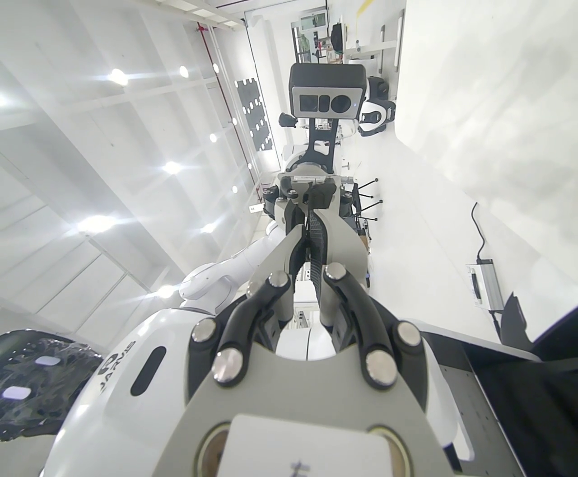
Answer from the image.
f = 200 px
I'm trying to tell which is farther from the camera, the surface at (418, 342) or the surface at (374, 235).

the surface at (374, 235)

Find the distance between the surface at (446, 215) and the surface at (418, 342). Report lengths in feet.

6 ft

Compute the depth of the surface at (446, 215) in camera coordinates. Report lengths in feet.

5 ft

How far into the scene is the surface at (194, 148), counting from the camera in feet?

18 ft

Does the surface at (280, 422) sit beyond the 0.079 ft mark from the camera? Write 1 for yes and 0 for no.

1

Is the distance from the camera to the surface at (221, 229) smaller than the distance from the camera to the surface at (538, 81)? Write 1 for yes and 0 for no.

0

